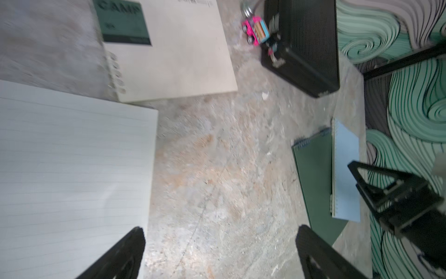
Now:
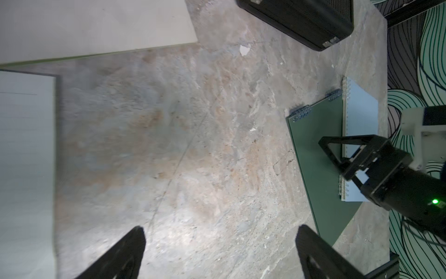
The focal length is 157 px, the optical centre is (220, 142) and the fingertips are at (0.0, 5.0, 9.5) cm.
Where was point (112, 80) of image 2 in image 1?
[186, 113]
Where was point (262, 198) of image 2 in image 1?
[274, 207]
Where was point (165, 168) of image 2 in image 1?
[212, 177]
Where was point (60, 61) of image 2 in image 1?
[160, 100]
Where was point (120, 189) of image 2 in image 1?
[185, 189]
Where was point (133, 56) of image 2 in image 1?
[198, 98]
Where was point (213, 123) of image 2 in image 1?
[243, 147]
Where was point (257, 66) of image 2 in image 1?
[273, 107]
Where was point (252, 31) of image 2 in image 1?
[270, 83]
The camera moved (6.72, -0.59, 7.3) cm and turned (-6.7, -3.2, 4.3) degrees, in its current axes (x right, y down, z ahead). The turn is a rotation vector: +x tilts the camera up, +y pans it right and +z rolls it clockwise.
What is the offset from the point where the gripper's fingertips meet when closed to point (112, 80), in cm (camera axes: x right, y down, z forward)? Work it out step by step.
Same point in image 1: (186, 113)
Lens distortion: small
With the camera's turn undone = (186, 113) rotated by (6.7, 3.2, -4.3) degrees = (191, 96)
Shift in x = 191 − 112 = 79 px
Pixels from centre = 191 − 220 = -29 px
Depth = (focal length × move right − pixels from centre × move ahead) ÷ shift = (157 × 6.72 − (-29) × 7.3) ÷ 79 = (1055.04 − (-211.7)) ÷ 79 = 1266.74 ÷ 79 = 16.0 cm
Right of the camera ≈ -11.0 cm
Down from the camera ≈ -6.0 cm
Offset = (right, down, depth) − fingertips = (-11.0, -6.0, 16.0) − (0.0, 5.0, 9.5) = (-11.0, -11.0, 6.5) cm
Between the fingers? no
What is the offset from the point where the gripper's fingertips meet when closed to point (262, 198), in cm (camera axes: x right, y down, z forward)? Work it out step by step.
Same point in image 1: (274, 207)
Lens distortion: small
With the camera's turn undone = (274, 207) rotated by (6.7, 3.2, -4.3) degrees = (286, 183)
Shift in x = 286 − 262 = 24 px
Pixels from centre = 286 − 220 = 66 px
Depth = (focal length × move right − pixels from centre × move ahead) ÷ shift = (157 × 6.72 − 66 × 7.3) ÷ 24 = (1055.04 − 481.8) ÷ 24 = 573.24 ÷ 24 = 23.9 cm
Right of the camera ≈ 6.4 cm
Down from the camera ≈ 8.0 cm
Offset = (right, down, depth) − fingertips = (6.4, 8.0, 23.9) − (0.0, 5.0, 9.5) = (6.4, 3.0, 14.4) cm
Between the fingers? no
